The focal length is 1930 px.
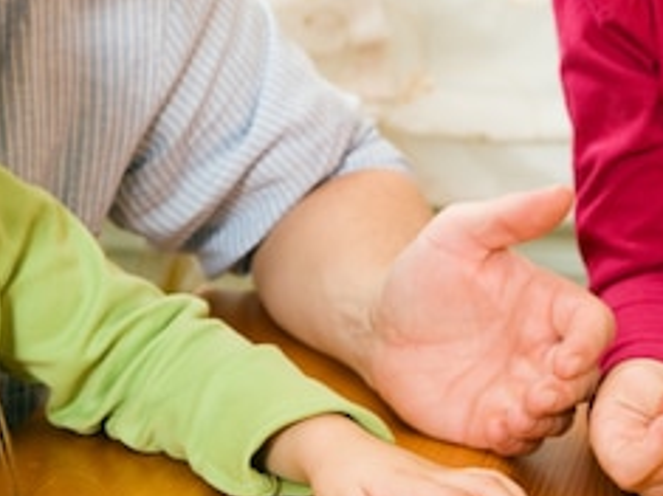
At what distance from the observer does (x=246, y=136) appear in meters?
1.50

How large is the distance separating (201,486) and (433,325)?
0.21 meters

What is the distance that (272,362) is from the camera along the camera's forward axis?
1.19m

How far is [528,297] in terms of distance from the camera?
1.25 meters

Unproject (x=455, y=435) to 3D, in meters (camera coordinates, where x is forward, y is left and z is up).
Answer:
(1.22, -0.08, -0.12)

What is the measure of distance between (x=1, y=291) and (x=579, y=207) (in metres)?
0.46

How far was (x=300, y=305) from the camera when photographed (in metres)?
1.42

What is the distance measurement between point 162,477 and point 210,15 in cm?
47

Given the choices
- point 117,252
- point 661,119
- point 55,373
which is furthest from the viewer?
point 117,252

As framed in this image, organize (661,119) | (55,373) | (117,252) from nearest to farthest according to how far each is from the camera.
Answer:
1. (55,373)
2. (661,119)
3. (117,252)

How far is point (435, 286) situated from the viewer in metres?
1.27

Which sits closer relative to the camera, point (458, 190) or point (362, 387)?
point (362, 387)

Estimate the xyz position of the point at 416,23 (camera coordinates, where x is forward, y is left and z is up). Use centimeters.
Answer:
(209, -9, 24)

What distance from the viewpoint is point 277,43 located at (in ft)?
5.03

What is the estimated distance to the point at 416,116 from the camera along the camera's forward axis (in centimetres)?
209

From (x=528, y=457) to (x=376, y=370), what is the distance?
0.13 m

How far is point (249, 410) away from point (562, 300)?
0.23 m

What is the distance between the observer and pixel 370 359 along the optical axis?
51.5 inches

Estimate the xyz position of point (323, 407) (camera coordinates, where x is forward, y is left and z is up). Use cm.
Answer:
(114, 0, -9)

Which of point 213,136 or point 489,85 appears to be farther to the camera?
point 489,85

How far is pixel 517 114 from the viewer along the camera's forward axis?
208 cm

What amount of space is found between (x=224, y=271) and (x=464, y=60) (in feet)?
2.08

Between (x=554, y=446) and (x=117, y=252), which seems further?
(x=117, y=252)
